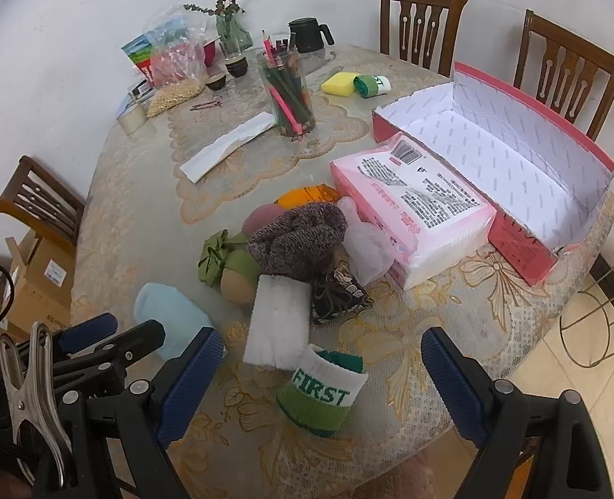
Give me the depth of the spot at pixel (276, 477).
0.163 meters.
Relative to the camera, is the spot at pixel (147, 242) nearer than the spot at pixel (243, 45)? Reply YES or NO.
YES.
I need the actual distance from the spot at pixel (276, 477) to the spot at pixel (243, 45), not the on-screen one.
1.228 meters.
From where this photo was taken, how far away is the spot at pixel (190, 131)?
0.506 meters.
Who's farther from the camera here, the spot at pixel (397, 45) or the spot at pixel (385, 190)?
The spot at pixel (397, 45).
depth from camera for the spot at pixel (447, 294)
0.217 meters.
